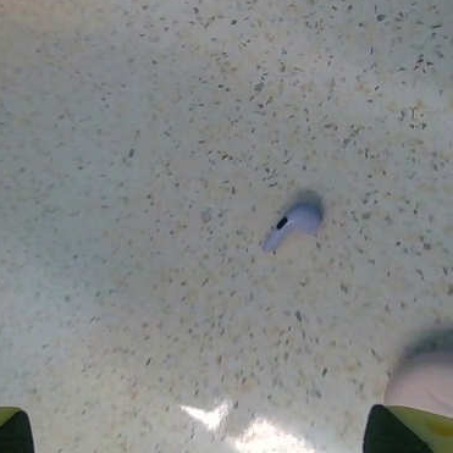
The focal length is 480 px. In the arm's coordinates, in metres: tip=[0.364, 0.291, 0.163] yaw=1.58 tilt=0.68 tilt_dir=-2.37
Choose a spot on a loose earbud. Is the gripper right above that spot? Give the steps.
Loose earbud: pixel (293, 221)
Going straight down, the gripper lands at: (353, 329)
Offset right in the image ~ -0.024 m
Offset up in the image ~ 0.051 m
Image right, in the arm's axes = (cos(yaw), sin(yaw)) = (cos(1.58), sin(1.58)) = (-0.009, 1.000)
Image up, in the arm's axes = (-sin(yaw), cos(yaw)) = (-1.000, -0.009)
Move = offset right * image right + offset up * image up = -0.024 * (-0.009, 1.000) + 0.051 * (-1.000, -0.009) = (-0.051, -0.024) m
Goal = tip + move = (0.364, 0.291) + (-0.051, -0.024) = (0.313, 0.267) m
Distance to move = sqrt((-0.051)**2 + (-0.024)**2) = 0.056 m
Lined up (within 0.02 m)? 0.056 >= 0.02, so no
